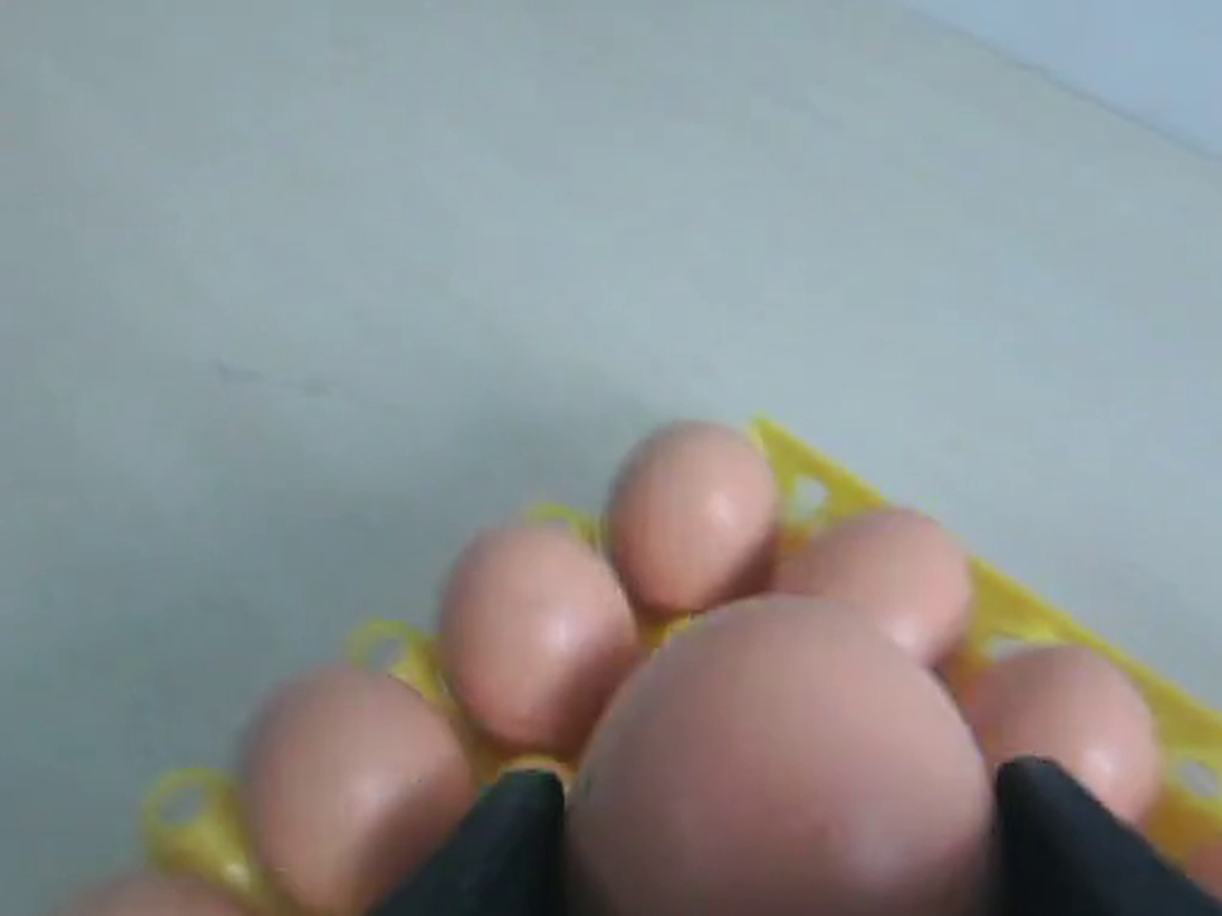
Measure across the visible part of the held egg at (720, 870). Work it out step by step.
Physical size ≈ 3.8 cm
Opposite edges: (563, 870), (996, 870)
Size in the image = 996 − 563 = 433 px
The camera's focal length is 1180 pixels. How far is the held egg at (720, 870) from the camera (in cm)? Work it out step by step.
Distance from the camera = focal length × physical size / size in the image = 1180 × 3.8 / 433 = 10.4 cm
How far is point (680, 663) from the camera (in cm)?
10.9
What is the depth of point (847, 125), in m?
0.485
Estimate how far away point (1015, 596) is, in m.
0.283
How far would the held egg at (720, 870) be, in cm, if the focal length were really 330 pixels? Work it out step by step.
Distance from the camera = focal length × physical size / size in the image = 330 × 3.8 / 433 = 2.9 cm
